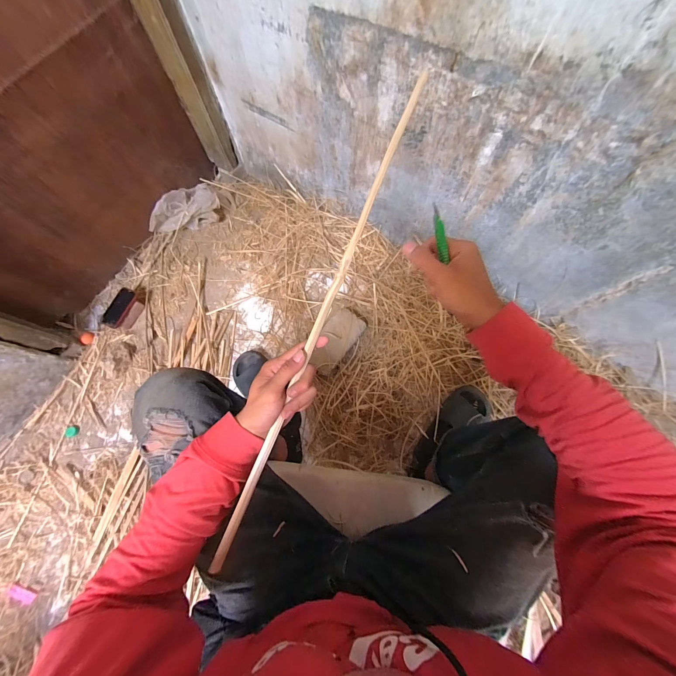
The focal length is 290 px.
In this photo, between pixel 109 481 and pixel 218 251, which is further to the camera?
pixel 218 251

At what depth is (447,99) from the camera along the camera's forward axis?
1.813 ft

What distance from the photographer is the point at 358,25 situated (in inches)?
21.10

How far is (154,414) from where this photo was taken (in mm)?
377

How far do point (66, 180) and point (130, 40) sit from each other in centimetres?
39.0

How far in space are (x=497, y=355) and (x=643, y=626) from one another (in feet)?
0.75

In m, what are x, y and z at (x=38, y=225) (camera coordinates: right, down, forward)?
(-0.801, -0.301, 0.768)

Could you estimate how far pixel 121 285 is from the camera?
1002 millimetres

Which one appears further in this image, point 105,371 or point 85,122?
point 105,371

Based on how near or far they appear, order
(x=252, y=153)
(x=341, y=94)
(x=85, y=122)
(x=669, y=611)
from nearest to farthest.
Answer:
1. (x=669, y=611)
2. (x=341, y=94)
3. (x=85, y=122)
4. (x=252, y=153)

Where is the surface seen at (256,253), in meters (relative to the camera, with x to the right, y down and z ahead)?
(-0.290, -0.303, 1.026)

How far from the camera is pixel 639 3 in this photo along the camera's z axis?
0.35m

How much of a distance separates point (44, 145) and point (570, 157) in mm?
1154

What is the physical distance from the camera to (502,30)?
1.437 ft

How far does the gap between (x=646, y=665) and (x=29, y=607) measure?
4.200 ft

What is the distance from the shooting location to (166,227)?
1053 mm

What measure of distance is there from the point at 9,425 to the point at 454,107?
4.708 ft

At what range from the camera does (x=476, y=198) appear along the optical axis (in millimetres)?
684

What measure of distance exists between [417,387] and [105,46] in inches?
46.69

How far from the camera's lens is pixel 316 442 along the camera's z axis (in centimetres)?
84.9

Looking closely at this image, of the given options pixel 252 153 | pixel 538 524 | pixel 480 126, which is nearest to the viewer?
pixel 538 524

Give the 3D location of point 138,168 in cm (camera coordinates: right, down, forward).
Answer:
(-62.2, -52.8, 89.6)

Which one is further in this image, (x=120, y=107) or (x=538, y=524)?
(x=120, y=107)
